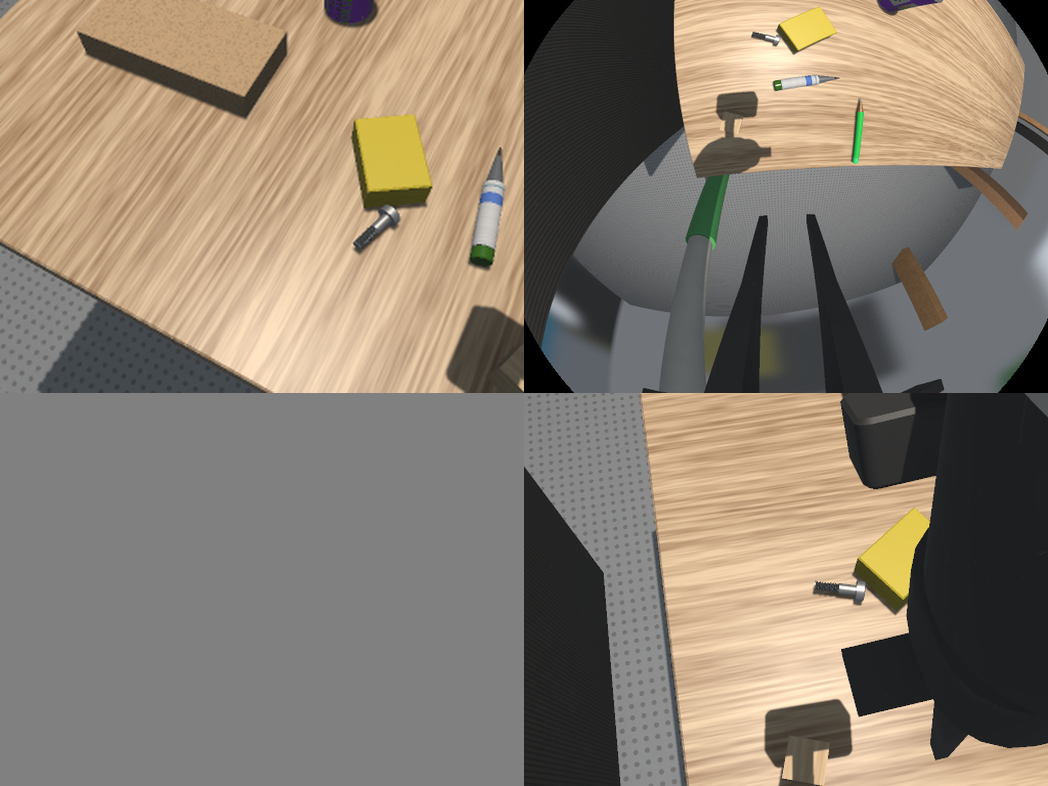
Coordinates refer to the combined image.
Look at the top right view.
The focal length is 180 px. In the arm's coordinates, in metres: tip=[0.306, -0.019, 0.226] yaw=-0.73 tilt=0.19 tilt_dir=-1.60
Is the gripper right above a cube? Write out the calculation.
Cube: at (732, 120)
Where the gripper would land: (768, 126)
Offset right in the picture ≈ -0.059 m
Offset up in the picture ≈ 0.027 m
Picture right, in the arm's axes = (cos(yaw), sin(yaw)) = (cos(-0.73), sin(-0.73)) = (0.745, -0.667)
Picture up, in the arm's axes = (-sin(yaw), cos(yaw)) = (0.667, 0.745)
Move = offset right × picture right + offset up × picture up = -0.059 × (0.745, -0.667) + 0.027 × (0.667, 0.745) = (-0.026, 0.059) m
Goal = tip + move = (0.306, -0.019) + (-0.026, 0.059) = (0.280, 0.040) m
Distance to move = √((-0.026)² + 0.059²) = 0.064 m
Lined up (within 0.02 m)? 0.064 ≥ 0.02, so no
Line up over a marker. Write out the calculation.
Marker: at (801, 81)
Where the gripper would land: (768, 126)
Offset right in the picture ≈ 0.059 m
Offset up in the picture ≈ 0.084 m
Picture right, in the arm's axes = (cos(yaw), sin(yaw)) = (cos(-0.73), sin(-0.73)) = (0.745, -0.667)
Picture up, in the arm's axes = (-sin(yaw), cos(yaw)) = (0.667, 0.745)
Move = offset right × picture right + offset up × picture up = 0.059 × (0.745, -0.667) + 0.084 × (0.667, 0.745) = (0.100, 0.023) m
Goal = tip + move = (0.306, -0.019) + (0.100, 0.023) = (0.406, 0.004) m
Distance to move = √(0.100² + 0.023²) = 0.103 m
Lined up before moving (within 0.02 m)? 0.103 ≥ 0.02, so no
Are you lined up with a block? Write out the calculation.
Block: at (806, 28)
Where the gripper would land: (768, 126)
Offset right in the picture ≈ 0.066 m
Offset up in the picture ≈ 0.176 m
Picture right, in the arm's axes = (cos(yaw), sin(yaw)) = (cos(-0.73), sin(-0.73)) = (0.745, -0.667)
Picture up, in the arm's axes = (-sin(yaw), cos(yaw)) = (0.667, 0.745)
Move = offset right × picture right + offset up × picture up = 0.066 × (0.745, -0.667) + 0.176 × (0.667, 0.745) = (0.167, 0.087) m
Goal = tip + move = (0.306, -0.019) + (0.167, 0.087) = (0.473, 0.068) m
Distance to move = √(0.167² + 0.087²) = 0.188 m
Lined up (within 0.02 m)? 0.188 ≥ 0.02, so no
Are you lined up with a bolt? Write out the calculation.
Bolt: at (767, 37)
Where the gripper would land: (768, 126)
Offset right in the picture ≈ 0.006 m
Offset up in the picture ≈ 0.165 m
Picture right, in the arm's axes = (cos(yaw), sin(yaw)) = (cos(-0.73), sin(-0.73)) = (0.745, -0.667)
Picture up, in the arm's axes = (-sin(yaw), cos(yaw)) = (0.667, 0.745)
Move = offset right × picture right + offset up × picture up = 0.006 × (0.745, -0.667) + 0.165 × (0.667, 0.745) = (0.115, 0.119) m
Goal = tip + move = (0.306, -0.019) + (0.115, 0.119) = (0.421, 0.100) m
Distance to move = √(0.115² + 0.119²) = 0.165 m
Lined up (within 0.02 m)? 0.165 ≥ 0.02, so no
